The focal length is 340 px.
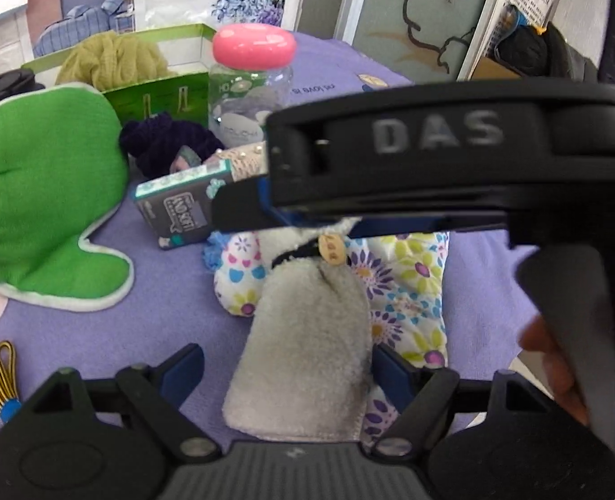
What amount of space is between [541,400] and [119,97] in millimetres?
339

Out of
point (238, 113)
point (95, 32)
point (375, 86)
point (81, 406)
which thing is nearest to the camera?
point (81, 406)

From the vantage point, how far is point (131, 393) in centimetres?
7.4

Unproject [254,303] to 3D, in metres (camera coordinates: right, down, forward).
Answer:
(-0.028, 0.028, 0.175)

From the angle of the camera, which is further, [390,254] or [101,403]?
[390,254]

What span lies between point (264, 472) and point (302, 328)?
80 millimetres

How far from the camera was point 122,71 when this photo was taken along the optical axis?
236 mm

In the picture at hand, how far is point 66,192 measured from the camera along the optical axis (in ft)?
0.52

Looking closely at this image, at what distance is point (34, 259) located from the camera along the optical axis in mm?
155

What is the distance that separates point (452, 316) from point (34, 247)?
0.27m

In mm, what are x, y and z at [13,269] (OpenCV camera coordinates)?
(-180, 9, 146)

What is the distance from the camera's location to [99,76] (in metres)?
0.23

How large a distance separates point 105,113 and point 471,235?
31.8 centimetres

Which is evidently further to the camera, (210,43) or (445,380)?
(210,43)

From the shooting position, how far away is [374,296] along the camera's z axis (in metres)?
0.19

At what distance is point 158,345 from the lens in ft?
0.54

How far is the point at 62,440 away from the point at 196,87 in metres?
0.31

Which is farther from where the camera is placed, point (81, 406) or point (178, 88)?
point (178, 88)

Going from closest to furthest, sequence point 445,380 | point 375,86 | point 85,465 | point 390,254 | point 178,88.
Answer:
point 85,465
point 445,380
point 390,254
point 178,88
point 375,86

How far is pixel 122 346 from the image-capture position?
0.523 ft

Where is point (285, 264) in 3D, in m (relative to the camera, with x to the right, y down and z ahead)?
(-0.010, 0.006, 0.153)

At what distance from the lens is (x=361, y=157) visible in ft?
0.17

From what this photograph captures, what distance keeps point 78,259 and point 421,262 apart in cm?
22.2
